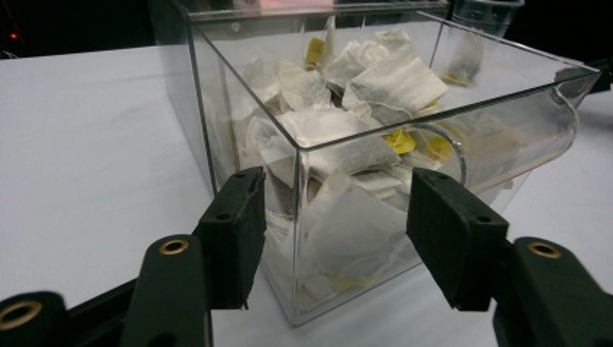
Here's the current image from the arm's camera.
Out of the point at (256, 317) and the point at (68, 28), closest to the camera is the point at (256, 317).
From the viewpoint of this photo, the point at (326, 262) is 10.3cm away.
The point at (110, 70) sits 35.8cm from the camera.
How much farther the point at (114, 15) is than the point at (117, 227) from the camera: 127.8cm.
Seen from the camera, the point at (81, 149) lies at a depth of 23.9cm.
The point at (81, 149) and the point at (68, 28) are 174.2cm apart.
The straight-line distance between the point at (117, 227) and the point at (110, 70) is 25.7cm.
